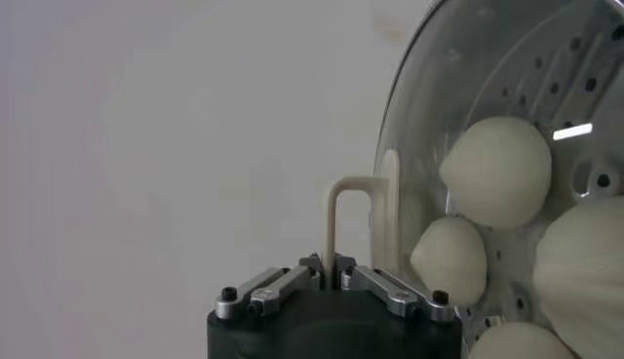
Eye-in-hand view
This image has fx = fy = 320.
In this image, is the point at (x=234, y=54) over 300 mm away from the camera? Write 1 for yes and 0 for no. 1
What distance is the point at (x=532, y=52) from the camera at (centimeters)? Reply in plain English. From the viewpoint of this photo, the point at (x=532, y=52) is 20.9 cm away.
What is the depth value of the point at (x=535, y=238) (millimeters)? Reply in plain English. The distance between the lens and the point at (x=535, y=238) is 205 mm.
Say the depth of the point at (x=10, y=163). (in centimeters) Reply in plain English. The range from the camera to the point at (x=10, y=163) is 50.1 cm.
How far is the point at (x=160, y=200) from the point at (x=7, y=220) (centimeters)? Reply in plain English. Going straight from the point at (x=160, y=200) to the point at (x=7, y=220) covers 22.8 cm.
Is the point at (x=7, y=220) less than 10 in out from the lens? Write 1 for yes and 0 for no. 0
